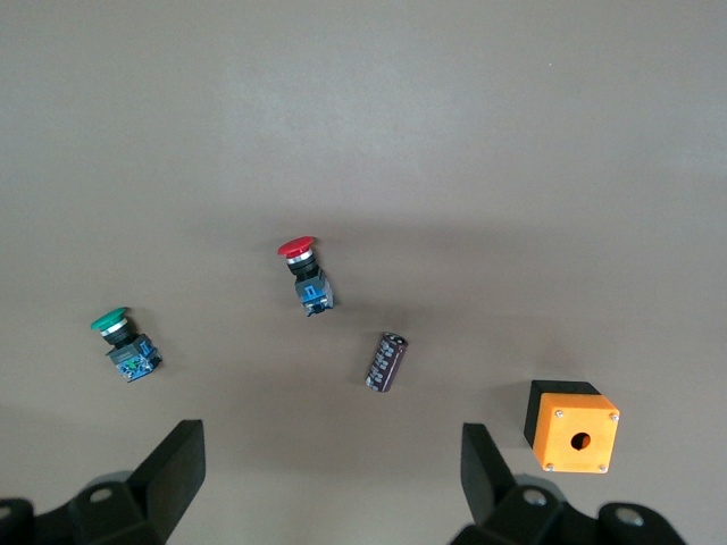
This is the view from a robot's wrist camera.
1. Compute the depth of the point at (282, 382) in camera coordinates. (Unit: cm) Round it.
approximately 52 cm
2. Compute the depth of the point at (264, 25) in camera coordinates. (Unit: cm) Round it.
approximately 43 cm
3. Compute the depth of the point at (693, 298) in camera coordinates. (Unit: cm) Round it.
approximately 50 cm
4. Compute the depth of the point at (147, 28) in camera coordinates. (Unit: cm) Round it.
approximately 43 cm
5. Compute the depth of the point at (116, 421) in camera coordinates. (Unit: cm) Round it.
approximately 53 cm
6. Compute the depth of the point at (169, 112) in camera coordinates. (Unit: cm) Round it.
approximately 45 cm
7. Camera-to-point at (526, 81) range? (Unit: cm) Round it.
approximately 44 cm
